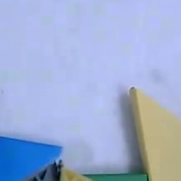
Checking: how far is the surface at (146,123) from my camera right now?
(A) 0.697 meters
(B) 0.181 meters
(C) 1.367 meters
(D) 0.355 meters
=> B
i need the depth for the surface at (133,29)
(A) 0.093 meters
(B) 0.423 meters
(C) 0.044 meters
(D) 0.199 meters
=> D
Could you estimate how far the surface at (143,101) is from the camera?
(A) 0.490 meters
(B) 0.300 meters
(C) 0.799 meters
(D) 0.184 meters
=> D
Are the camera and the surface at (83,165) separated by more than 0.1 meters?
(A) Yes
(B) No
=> A
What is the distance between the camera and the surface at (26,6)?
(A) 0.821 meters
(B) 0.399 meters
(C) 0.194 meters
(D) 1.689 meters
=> C
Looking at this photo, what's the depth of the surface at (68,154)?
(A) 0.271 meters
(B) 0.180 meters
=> B
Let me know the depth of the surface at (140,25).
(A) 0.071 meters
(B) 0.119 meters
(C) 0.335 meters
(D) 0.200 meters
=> D
